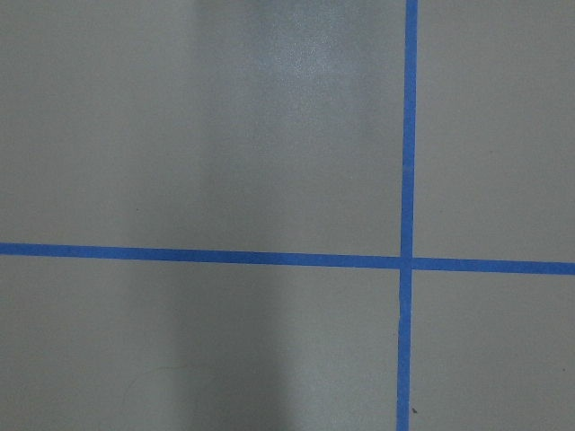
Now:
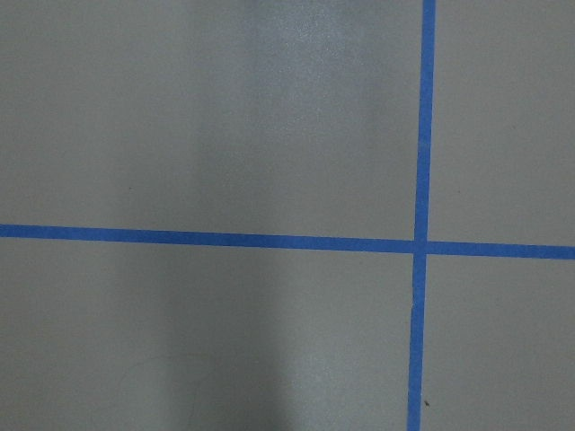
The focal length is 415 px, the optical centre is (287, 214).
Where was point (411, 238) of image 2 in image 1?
[398, 254]
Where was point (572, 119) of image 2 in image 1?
[544, 145]
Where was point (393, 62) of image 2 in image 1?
[379, 93]
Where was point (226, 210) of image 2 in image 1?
[226, 229]
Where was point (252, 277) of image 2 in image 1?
[250, 291]
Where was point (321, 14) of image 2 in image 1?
[312, 51]
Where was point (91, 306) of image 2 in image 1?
[100, 320]
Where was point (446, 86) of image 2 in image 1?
[428, 115]
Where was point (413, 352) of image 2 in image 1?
[401, 362]
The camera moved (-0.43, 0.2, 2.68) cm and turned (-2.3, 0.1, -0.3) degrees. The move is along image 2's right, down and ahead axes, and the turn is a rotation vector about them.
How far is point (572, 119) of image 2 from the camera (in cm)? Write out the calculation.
In image 1: (544, 145)
Lens distortion: small
With the camera's turn undone = (544, 145) rotated by (2.3, -0.1, 0.3) degrees = (545, 129)
Parallax in x = 545 − 572 = -27 px
Pixels from centre = 545 − 287 = 258 px
Depth = (focal length × move right − pixels from centre × move ahead) ÷ parallax = (415 × (-0.43) − 258 × 2.68) ÷ (-27) = (-178.45 − 691.44) ÷ (-27) = -869.89 ÷ (-27) = 32.2 cm
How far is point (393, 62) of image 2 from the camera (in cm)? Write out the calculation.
In image 1: (379, 93)
Lens distortion: small
With the camera's turn undone = (379, 93) rotated by (2.3, -0.1, 0.3) degrees = (380, 75)
Parallax in x = 380 − 393 = -13 px
Pixels from centre = 380 − 287 = 93 px
Depth = (focal length × move right − pixels from centre × move ahead) ÷ parallax = (415 × (-0.43) − 93 × 2.68) ÷ (-13) = (-178.45 − 249.24) ÷ (-13) = -427.69 ÷ (-13) = 32.9 cm
